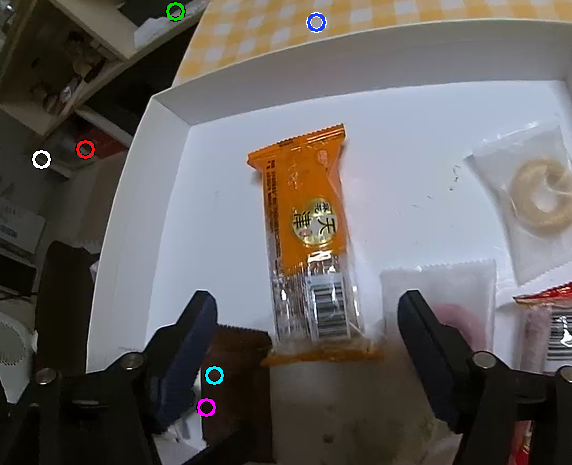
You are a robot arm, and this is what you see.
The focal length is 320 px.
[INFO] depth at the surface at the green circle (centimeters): 48.0
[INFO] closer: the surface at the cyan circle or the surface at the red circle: surface at the cyan circle
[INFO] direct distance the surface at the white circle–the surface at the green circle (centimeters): 111.3
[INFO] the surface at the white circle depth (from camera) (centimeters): 112.9
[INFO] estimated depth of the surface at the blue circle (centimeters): 24.8
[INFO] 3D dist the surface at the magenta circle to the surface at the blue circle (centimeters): 32.1
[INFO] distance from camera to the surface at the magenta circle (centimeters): 18.6
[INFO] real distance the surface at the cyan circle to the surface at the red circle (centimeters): 115.2
